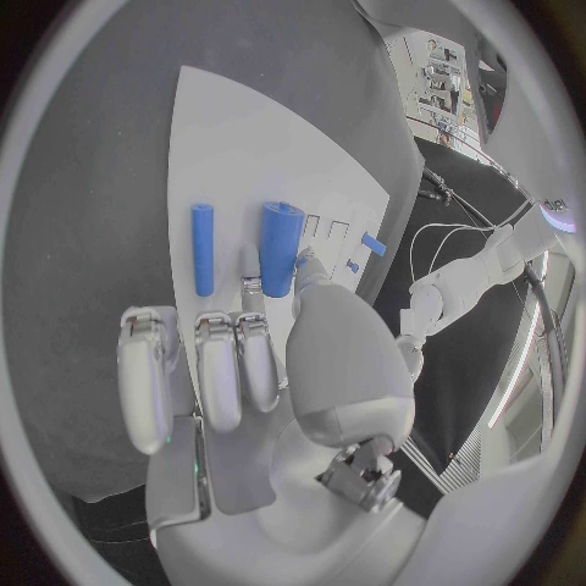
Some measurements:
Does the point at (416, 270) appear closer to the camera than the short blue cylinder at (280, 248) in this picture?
nope
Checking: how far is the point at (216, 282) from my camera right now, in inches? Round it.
I'd say 5 inches.
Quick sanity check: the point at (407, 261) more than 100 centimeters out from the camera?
nope
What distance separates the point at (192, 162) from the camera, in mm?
Approximately 79 millimeters.
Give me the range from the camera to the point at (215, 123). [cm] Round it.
It's 8 centimeters away.
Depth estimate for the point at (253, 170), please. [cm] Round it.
Estimated at 11 centimeters.
